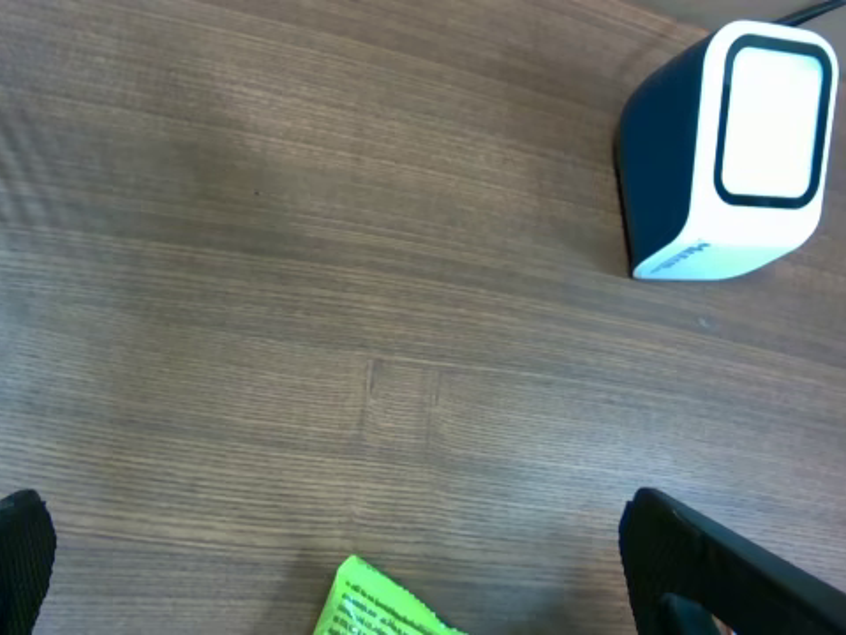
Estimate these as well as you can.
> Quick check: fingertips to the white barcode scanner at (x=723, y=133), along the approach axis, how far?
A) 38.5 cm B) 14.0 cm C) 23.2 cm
C
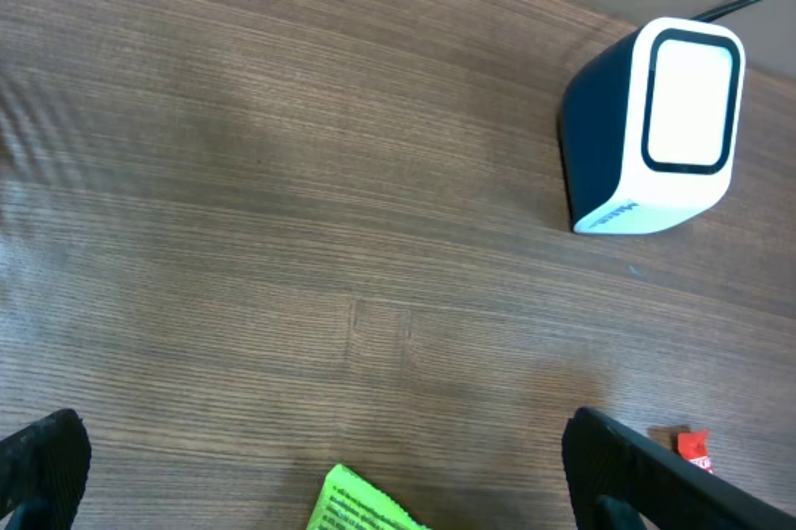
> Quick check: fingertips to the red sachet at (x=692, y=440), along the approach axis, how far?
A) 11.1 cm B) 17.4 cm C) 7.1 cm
B
